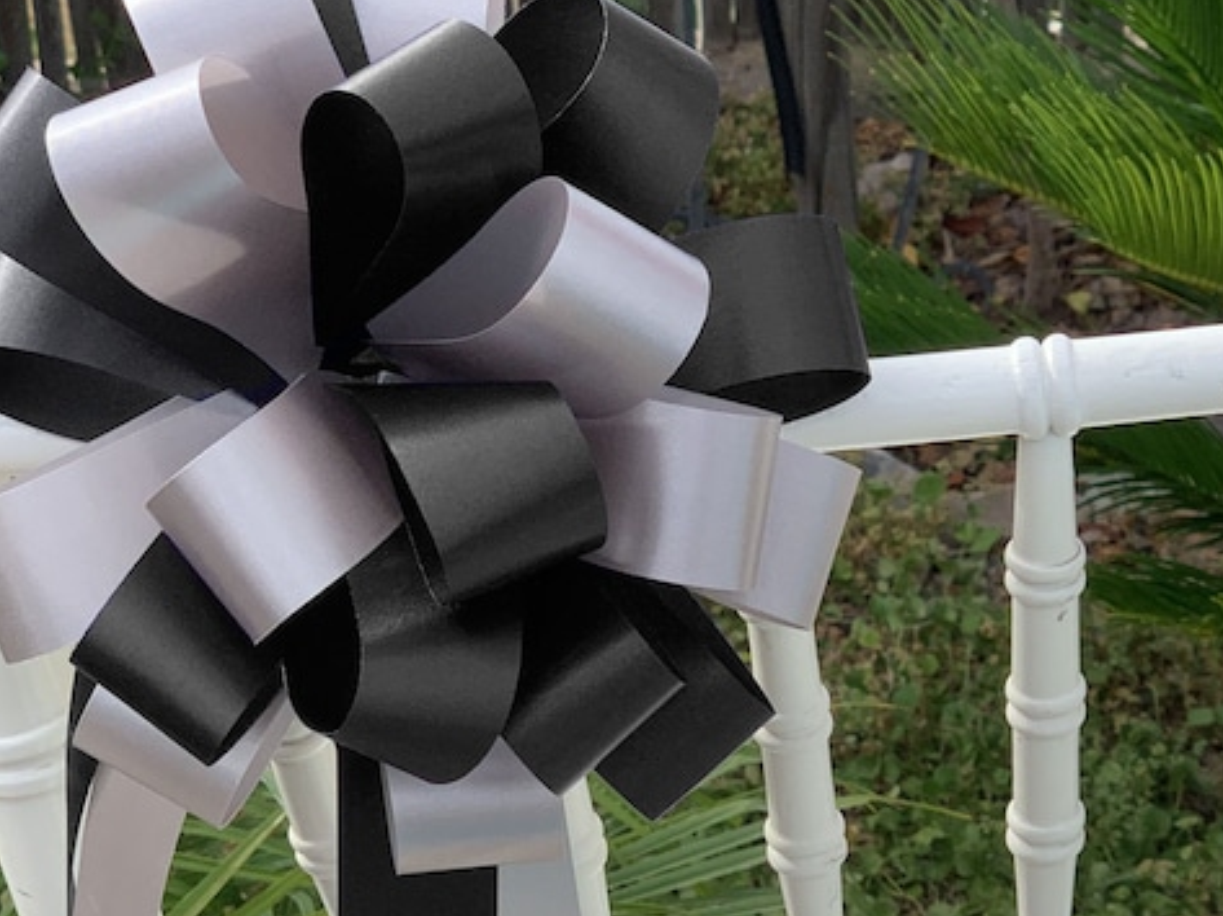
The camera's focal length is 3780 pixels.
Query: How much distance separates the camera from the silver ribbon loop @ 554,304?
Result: approximately 76.9 cm
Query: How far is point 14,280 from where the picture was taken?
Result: approximately 80.9 cm
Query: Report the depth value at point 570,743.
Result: approximately 80.2 cm
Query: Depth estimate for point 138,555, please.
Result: approximately 78.7 cm
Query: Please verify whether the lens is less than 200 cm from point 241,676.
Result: yes
